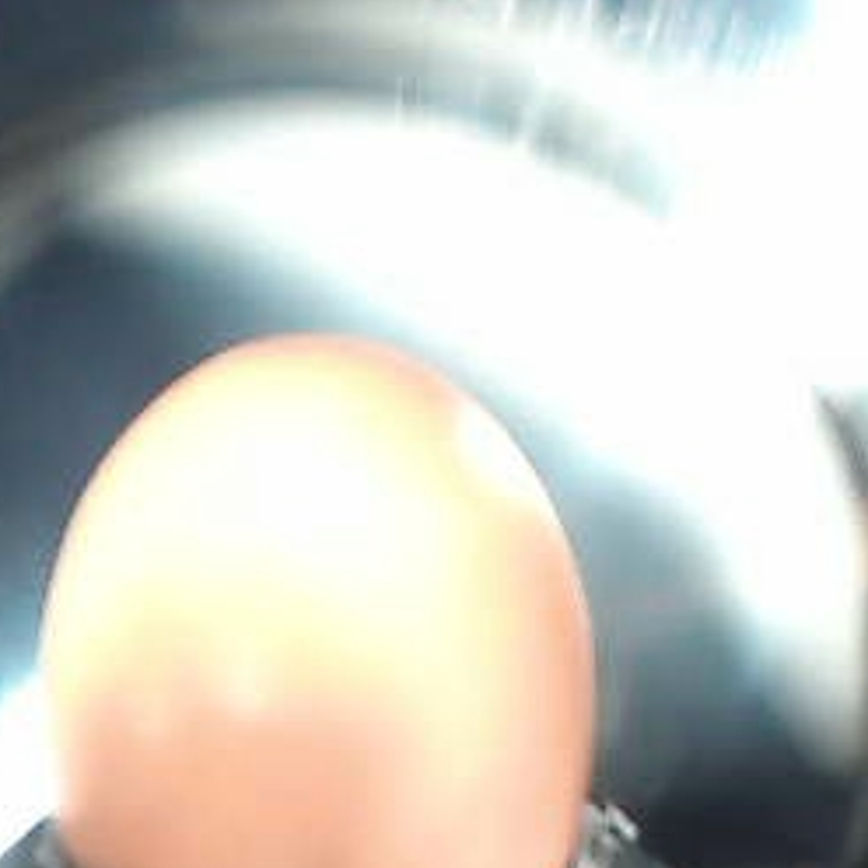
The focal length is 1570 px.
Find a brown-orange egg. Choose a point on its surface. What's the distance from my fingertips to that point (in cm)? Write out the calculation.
Where the fingertips would meet: pixel (338, 852), depth ≈ 13.4 cm
Brown-orange egg: pixel (316, 656), depth ≈ 10.1 cm
Ahead = object depth − fingertip depth = 10.1 − 13.4 = -3.3 cm
Right of the fingertips ≈ -0.1 cm
Down from the fingertips ≈ -1.9 cm
Straight-line distance = √(ahead² + right² + down²) = √((-3.3)² + (-0.1)² + (-1.9)²) = 3.8 cm
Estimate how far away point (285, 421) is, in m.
0.110
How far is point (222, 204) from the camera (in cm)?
17.2
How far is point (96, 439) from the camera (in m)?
0.173
